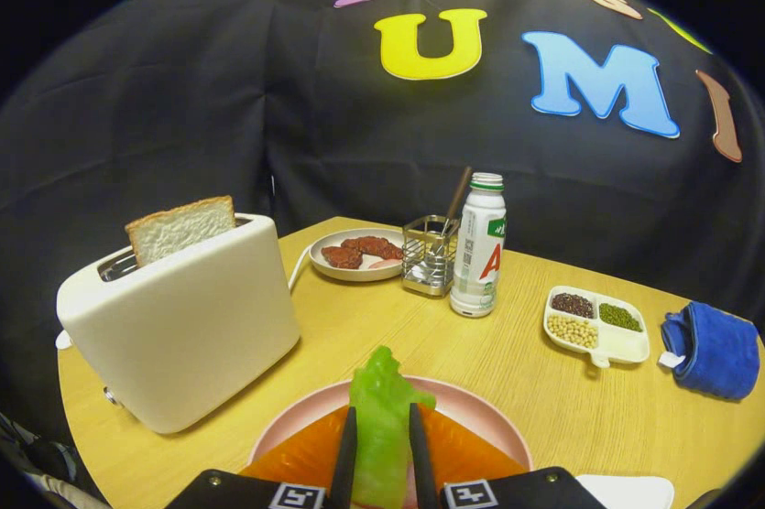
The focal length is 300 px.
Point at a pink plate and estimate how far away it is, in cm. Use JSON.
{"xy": [486, 416], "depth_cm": 22.5}
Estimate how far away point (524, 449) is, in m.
0.181
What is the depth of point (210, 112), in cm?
68.3
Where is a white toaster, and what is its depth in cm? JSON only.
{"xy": [180, 329], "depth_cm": 20.4}
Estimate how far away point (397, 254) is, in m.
0.550
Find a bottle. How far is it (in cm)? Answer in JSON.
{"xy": [479, 246], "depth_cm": 34.0}
